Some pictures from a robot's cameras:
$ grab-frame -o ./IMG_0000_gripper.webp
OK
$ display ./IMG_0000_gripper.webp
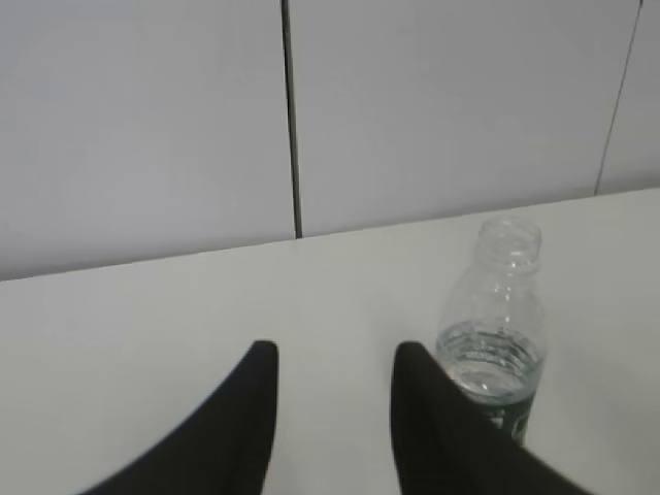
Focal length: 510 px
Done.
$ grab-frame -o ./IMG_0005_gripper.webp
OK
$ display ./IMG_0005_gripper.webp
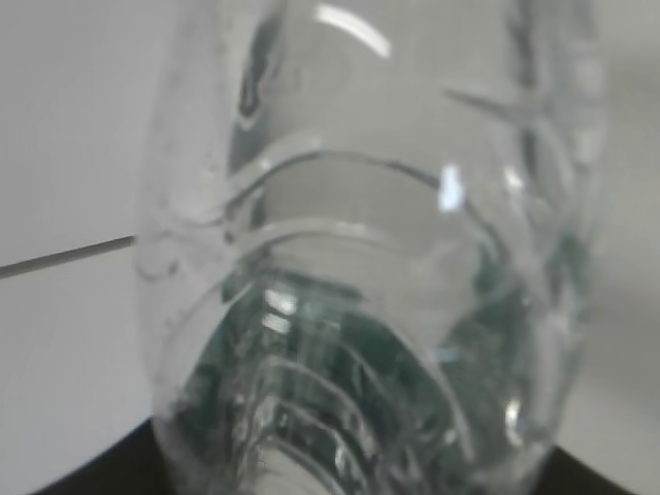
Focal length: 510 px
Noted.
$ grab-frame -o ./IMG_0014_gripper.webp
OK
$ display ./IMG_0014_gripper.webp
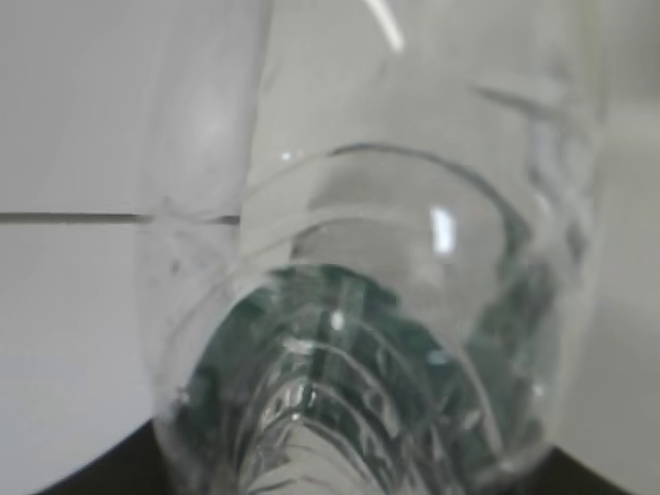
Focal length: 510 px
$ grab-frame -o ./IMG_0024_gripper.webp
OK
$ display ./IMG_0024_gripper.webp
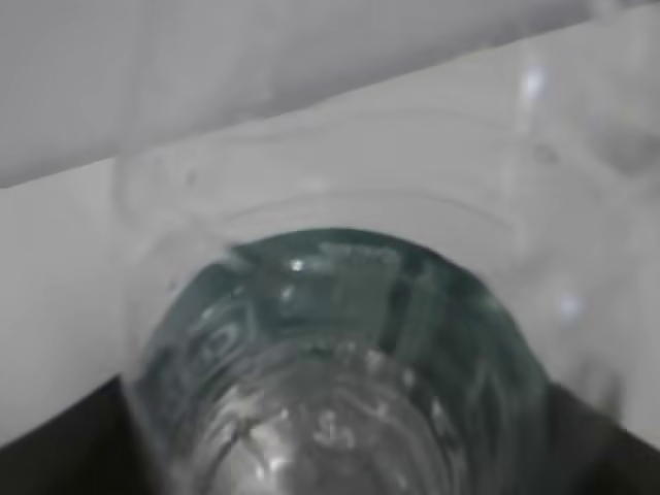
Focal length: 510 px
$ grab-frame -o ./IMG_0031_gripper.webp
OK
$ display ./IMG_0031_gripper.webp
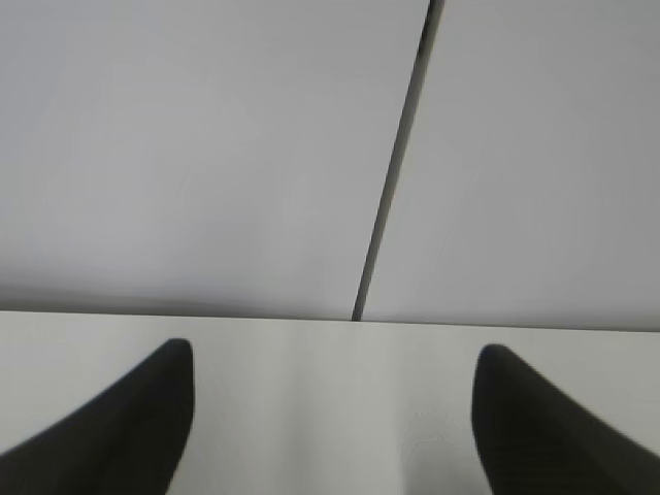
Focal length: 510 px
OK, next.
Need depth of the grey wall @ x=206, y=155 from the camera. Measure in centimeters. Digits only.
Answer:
31.9
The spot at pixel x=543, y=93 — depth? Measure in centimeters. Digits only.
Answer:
29.5
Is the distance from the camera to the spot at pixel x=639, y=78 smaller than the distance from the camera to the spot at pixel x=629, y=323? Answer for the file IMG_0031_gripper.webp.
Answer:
yes
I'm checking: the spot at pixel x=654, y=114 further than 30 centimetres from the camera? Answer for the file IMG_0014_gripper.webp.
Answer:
no
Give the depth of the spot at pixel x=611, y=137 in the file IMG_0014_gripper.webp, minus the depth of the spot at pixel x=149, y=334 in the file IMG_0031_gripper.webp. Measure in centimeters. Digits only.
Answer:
-19.3
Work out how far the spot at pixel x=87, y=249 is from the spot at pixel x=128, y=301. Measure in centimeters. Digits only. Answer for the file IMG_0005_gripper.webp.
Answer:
5.0
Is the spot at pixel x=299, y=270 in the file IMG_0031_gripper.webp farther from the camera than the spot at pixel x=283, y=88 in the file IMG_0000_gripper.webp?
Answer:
no
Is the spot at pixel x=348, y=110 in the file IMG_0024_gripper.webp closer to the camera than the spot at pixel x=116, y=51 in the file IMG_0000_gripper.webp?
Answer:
yes
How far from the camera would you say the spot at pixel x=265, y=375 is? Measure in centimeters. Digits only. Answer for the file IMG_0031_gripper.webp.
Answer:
39.8
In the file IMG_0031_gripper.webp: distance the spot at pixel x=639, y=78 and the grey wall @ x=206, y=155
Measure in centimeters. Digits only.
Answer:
25.9
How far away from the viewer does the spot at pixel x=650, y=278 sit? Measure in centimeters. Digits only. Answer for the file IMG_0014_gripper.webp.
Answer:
20.5
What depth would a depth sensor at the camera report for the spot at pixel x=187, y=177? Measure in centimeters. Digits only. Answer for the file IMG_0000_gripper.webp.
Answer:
53.7
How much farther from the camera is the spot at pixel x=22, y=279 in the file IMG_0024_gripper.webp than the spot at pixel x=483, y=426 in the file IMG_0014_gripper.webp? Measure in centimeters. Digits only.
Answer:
11.0
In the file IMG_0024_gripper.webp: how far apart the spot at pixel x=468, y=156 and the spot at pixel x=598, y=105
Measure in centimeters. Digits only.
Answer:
14.3
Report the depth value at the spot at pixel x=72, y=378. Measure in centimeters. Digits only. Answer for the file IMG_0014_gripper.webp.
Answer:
38.9
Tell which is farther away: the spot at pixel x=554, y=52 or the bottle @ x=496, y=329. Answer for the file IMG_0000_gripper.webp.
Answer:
spot at pixel x=554, y=52
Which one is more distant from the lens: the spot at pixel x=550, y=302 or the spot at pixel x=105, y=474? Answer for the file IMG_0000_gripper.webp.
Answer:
spot at pixel x=550, y=302
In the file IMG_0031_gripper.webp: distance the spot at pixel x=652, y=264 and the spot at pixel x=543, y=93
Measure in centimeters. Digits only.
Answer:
22.5
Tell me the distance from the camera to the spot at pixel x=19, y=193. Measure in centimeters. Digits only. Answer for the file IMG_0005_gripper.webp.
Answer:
32.1
